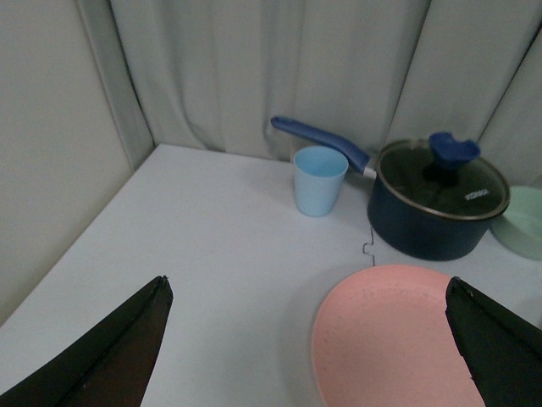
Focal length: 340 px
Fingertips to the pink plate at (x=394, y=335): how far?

around 320 mm

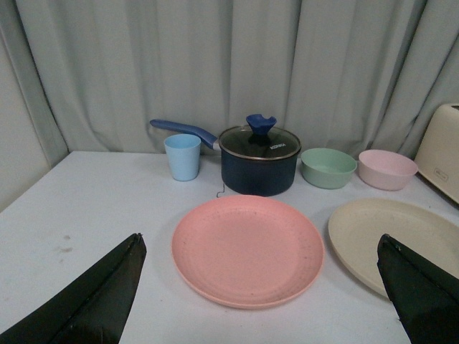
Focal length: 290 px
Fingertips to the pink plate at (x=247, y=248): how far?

around 361 mm

